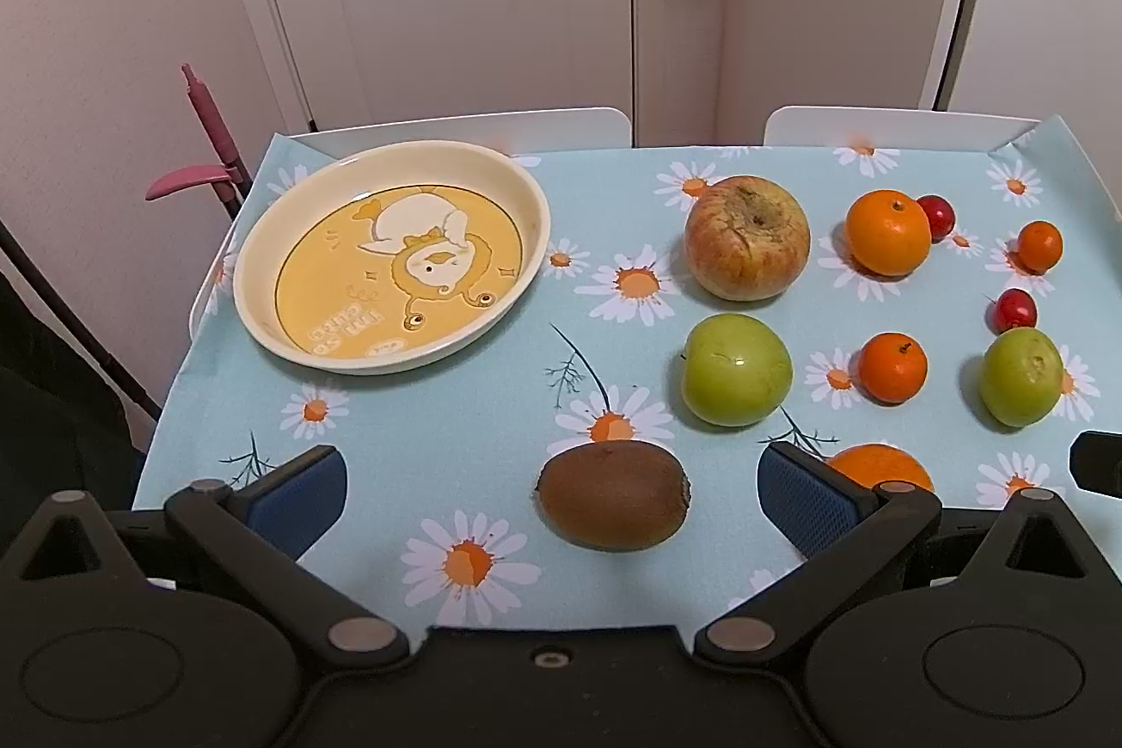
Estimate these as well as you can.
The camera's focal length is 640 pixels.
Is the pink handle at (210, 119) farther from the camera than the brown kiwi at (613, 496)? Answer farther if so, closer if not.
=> farther
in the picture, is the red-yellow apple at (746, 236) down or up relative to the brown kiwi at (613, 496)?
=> up
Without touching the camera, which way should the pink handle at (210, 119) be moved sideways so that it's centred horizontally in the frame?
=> right
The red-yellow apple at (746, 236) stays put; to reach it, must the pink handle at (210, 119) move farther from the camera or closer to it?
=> closer
